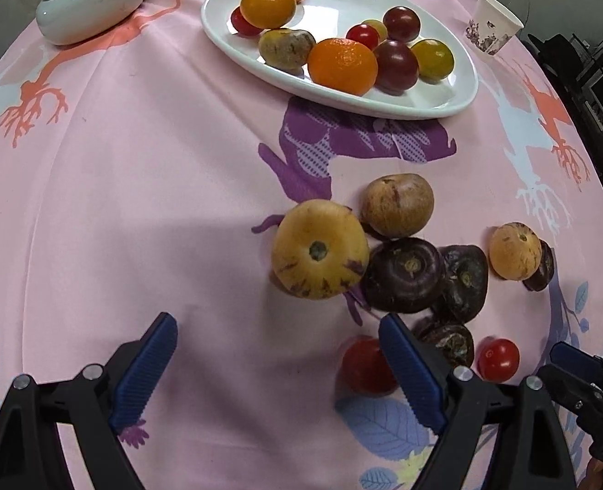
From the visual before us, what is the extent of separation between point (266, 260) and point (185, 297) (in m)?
0.047

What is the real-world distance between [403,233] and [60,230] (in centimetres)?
20.1

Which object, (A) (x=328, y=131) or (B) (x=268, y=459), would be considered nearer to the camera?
(B) (x=268, y=459)

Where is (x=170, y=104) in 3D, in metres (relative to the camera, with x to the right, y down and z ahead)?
(-0.088, -0.096, 0.160)

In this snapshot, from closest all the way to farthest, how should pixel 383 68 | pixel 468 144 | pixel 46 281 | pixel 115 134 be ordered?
pixel 46 281, pixel 115 134, pixel 383 68, pixel 468 144

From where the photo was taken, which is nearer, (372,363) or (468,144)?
(372,363)

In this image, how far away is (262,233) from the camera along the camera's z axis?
0.495ft

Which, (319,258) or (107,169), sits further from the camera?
(107,169)

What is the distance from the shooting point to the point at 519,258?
0.145 m

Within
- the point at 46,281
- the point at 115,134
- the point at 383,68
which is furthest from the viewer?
the point at 383,68

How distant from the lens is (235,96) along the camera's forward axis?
172mm

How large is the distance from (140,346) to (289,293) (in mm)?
81

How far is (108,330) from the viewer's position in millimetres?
121

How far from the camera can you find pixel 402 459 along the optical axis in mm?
127

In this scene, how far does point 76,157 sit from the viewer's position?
0.140 meters

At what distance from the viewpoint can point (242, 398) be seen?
12.6 centimetres

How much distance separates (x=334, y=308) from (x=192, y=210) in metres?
0.094

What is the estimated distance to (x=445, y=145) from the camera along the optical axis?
0.633 ft

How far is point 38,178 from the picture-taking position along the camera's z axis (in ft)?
0.426

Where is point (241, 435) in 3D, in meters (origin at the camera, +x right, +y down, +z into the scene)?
(-0.028, 0.099, 0.120)

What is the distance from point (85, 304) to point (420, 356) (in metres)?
0.164

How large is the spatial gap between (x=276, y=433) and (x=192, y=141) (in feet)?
0.574

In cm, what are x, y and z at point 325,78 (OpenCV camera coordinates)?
(1.7, -10.3, 15.3)
